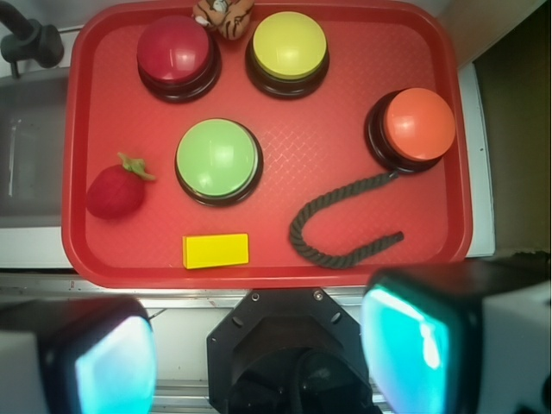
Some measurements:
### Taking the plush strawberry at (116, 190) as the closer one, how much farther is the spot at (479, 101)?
It's 4.6 cm farther away.

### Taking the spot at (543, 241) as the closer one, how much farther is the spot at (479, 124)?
It's 5.4 cm farther away.

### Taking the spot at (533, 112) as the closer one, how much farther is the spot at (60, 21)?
It's 5.5 cm farther away.

